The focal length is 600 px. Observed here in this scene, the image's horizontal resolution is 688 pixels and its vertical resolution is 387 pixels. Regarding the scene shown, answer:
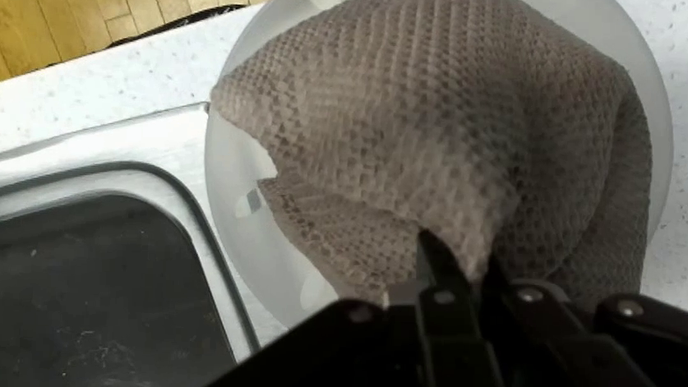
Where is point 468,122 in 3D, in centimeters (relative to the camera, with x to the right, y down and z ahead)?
(3.0, -1.7, 14.5)

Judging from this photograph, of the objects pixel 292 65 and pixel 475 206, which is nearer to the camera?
pixel 475 206

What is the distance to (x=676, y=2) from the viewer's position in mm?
311

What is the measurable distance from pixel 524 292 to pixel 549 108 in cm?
6.0

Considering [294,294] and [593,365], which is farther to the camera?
[294,294]

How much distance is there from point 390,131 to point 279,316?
0.176m

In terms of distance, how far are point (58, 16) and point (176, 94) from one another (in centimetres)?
96.1

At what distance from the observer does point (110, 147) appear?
35.1cm

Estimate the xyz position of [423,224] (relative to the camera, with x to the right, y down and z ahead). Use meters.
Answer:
(0.019, 0.008, 0.147)

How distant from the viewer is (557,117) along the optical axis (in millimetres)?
164

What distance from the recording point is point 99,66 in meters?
0.340

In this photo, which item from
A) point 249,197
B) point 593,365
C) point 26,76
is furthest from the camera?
point 26,76

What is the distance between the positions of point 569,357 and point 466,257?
0.042 metres

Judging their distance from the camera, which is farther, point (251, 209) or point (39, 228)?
point (39, 228)

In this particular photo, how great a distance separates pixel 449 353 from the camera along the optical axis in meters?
0.099

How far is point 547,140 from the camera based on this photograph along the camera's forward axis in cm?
16.1

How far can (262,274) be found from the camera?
0.298 metres

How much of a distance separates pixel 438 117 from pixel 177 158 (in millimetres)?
235

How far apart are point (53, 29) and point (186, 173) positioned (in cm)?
97.1

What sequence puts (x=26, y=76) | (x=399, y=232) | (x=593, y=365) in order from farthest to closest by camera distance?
(x=26, y=76), (x=399, y=232), (x=593, y=365)

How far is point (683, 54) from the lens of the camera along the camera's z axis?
31.7 cm

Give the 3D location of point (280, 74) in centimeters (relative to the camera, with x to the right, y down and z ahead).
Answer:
(-1.9, -3.5, 18.1)

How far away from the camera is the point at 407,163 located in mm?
148
